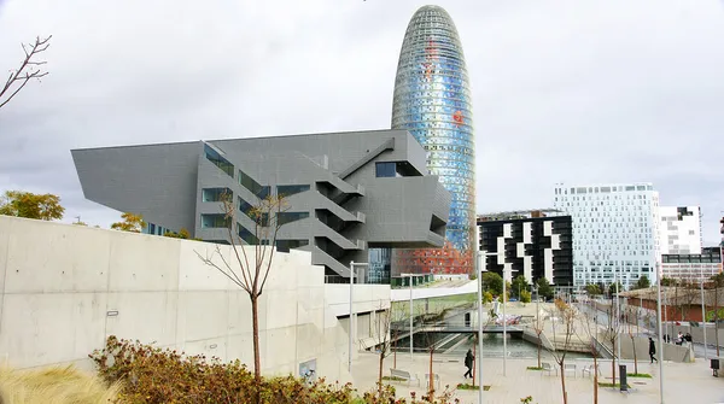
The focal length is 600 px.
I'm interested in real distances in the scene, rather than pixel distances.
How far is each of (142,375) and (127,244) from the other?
4068mm

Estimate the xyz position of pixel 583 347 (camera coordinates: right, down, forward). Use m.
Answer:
(18.77, 12.38, 51.25)

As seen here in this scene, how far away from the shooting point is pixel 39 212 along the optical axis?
40750 mm

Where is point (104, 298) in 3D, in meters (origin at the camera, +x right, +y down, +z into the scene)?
(-6.14, 2.30, 14.41)

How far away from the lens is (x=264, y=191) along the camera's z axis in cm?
6066

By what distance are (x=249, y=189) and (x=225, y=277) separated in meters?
42.3

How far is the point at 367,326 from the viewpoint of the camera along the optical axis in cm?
4666

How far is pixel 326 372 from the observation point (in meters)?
25.8

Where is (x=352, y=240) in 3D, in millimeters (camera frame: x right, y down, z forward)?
(-928, 3958, 61969)

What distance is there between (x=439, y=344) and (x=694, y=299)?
27936 mm

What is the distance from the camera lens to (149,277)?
15828 mm

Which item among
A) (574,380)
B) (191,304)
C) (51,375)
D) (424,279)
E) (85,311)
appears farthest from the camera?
(424,279)

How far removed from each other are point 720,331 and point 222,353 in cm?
4145

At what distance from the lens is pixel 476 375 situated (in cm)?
3086

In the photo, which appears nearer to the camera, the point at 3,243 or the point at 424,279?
the point at 3,243

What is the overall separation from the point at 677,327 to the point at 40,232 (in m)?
57.0

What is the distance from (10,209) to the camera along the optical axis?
39.6 m

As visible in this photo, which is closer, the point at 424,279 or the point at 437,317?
the point at 437,317

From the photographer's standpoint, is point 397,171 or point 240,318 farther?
point 397,171

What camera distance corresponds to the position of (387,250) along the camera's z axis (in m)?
74.8

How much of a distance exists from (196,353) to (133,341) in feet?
8.62

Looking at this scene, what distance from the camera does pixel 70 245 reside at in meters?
13.5

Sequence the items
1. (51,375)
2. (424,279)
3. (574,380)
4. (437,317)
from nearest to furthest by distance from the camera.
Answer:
(51,375) → (574,380) → (437,317) → (424,279)
